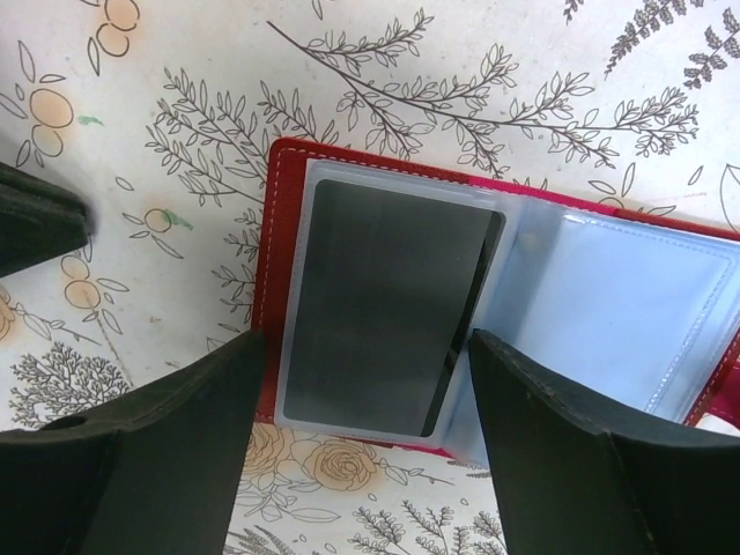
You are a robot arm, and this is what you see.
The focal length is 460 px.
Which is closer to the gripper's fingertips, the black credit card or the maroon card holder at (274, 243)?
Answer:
the black credit card
